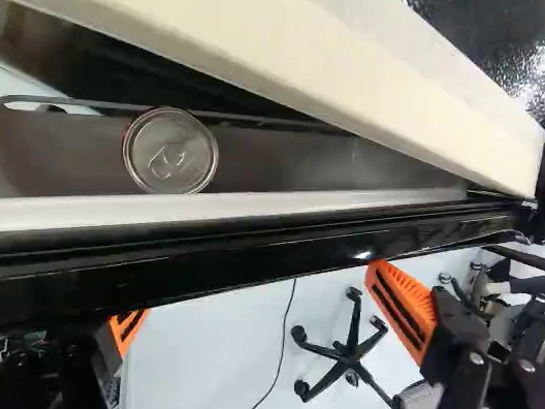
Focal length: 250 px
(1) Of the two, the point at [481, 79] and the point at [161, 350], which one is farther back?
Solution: the point at [161, 350]
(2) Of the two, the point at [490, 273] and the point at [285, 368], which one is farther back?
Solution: the point at [490, 273]
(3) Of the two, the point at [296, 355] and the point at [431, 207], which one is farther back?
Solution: the point at [296, 355]
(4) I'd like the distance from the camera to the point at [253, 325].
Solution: 44.6 inches
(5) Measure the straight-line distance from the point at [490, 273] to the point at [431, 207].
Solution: 101.4 inches
